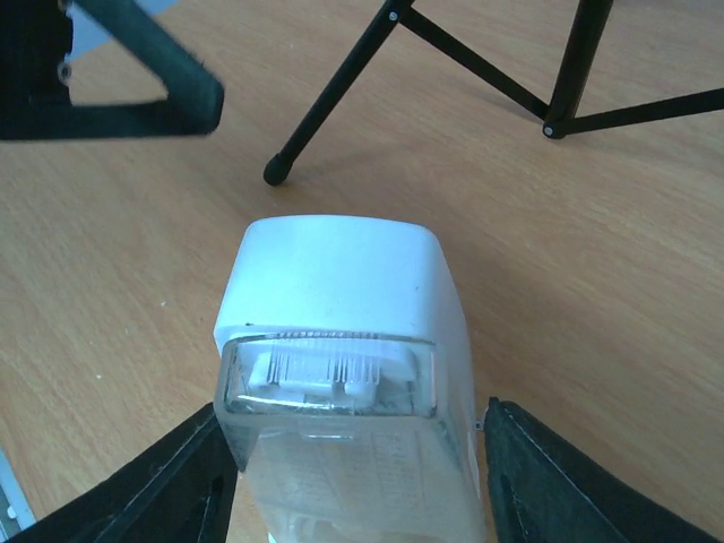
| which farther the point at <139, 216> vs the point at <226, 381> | point at <139, 216> |
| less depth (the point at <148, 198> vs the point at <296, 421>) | point at <296, 421> |
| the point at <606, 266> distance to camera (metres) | 0.292 |
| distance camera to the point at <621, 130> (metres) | 0.355 |
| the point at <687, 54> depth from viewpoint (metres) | 0.395 |
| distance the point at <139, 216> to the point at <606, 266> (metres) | 0.354 |
